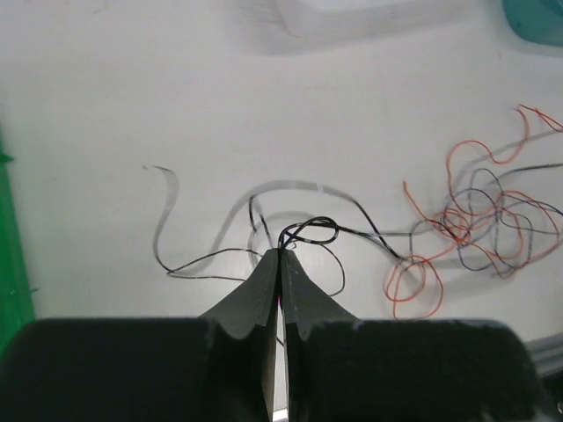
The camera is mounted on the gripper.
1. What distance separates pixel column 148, row 207 from the camera?
Roughly 35.7 cm.
2. So how far away from us is pixel column 464, row 108 in this picture?
48.5 cm from the camera.
3. How far are pixel column 464, row 108 and pixel column 148, row 207 from each other?
About 44.1 cm.
4. Report the point-to-point distance between pixel column 259, row 23 and pixel column 48, row 47.
About 23.1 cm, straight-line.
5. Find the depth of pixel column 65, row 151.
Approximately 34.3 cm.
